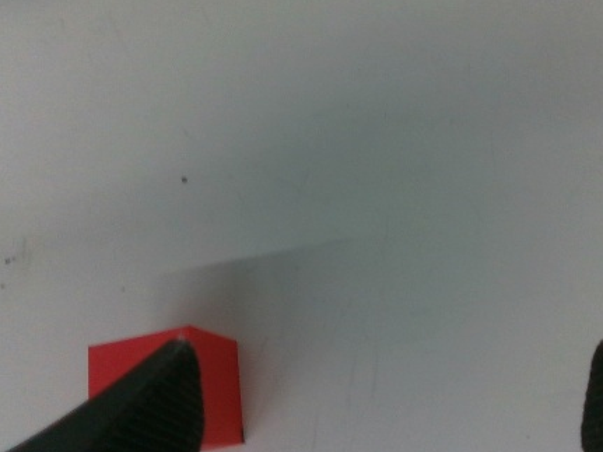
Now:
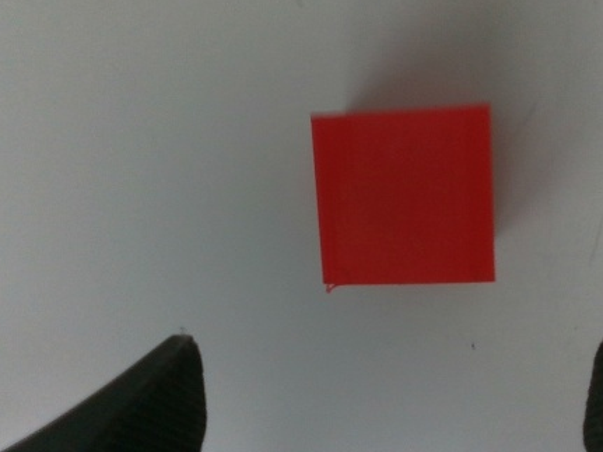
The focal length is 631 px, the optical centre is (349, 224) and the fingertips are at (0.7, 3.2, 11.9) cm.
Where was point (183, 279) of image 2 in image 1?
out of view
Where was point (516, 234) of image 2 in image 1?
[261, 433]
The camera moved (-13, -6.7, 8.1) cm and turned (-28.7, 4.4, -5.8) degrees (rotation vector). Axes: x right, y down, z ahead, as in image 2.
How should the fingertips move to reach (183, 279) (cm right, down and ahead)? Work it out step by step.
In image 1: out of view, so can't triangulate
Depth by eye: about 24.3 cm
Right of the camera = (x - centre x) * depth / focal length = (183 - 349) * 24.3 / 631 = -6.4 cm
Down from the camera = (y - centre y) * depth / focal length = (279 - 224) * 24.3 / 631 = 2.1 cm
From the fingertips = (right, down, depth) - fingertips = (-6.4, 2.1, 24.3) - (0.7, 3.2, 11.9) = (-7.1, -1.1, 12.4) cm
Between the fingers? no
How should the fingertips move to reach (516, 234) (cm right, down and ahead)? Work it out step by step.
In image 1: (261, 433)
Lens distortion: small
Without the rotation = (261, 433) rotated by (28.7, -4.4, 5.8) degrees = (209, 97)
Parallax in x = 209 - 516 = -307 px
Pixels from centre = 209 - 349 = -140 px
Depth = (focal length * move right - pixels from centre * move ahead) / parallax = (631 * (-13) - (-140) * 8.1) / (-307) = (-8203 - (-1134)) / (-307) = -7069 / (-307) = 23.0 cm
Right of the camera = (x - centre x) * depth / focal length = (516 - 349) * 23.0 / 631 = 6.1 cm
Down from the camera = (y - centre y) * depth / focal length = (234 - 224) * 23.0 / 631 = 0.4 cm
From the fingertips = (right, down, depth) - fingertips = (6.1, 0.4, 23.0) - (0.7, 3.2, 11.9) = (5.4, -2.8, 11.1) cm
Between the fingers? no
